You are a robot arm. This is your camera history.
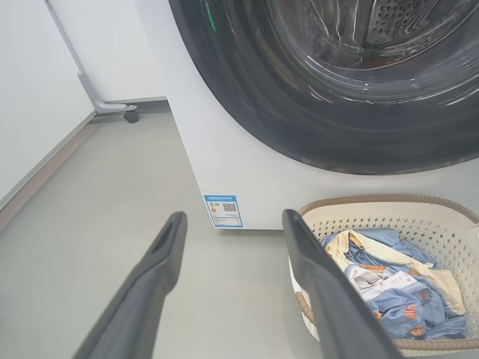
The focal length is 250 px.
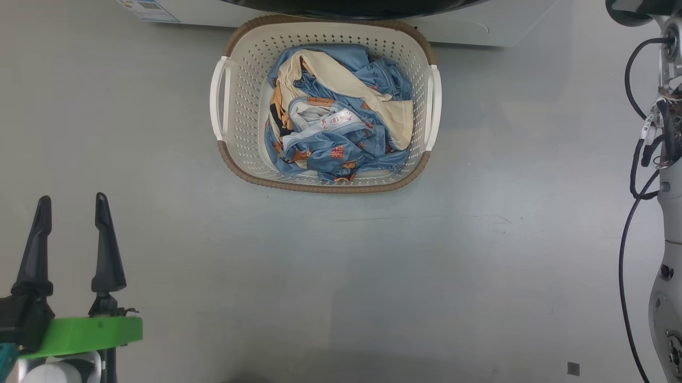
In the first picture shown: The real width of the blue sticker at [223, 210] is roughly 57 mm.
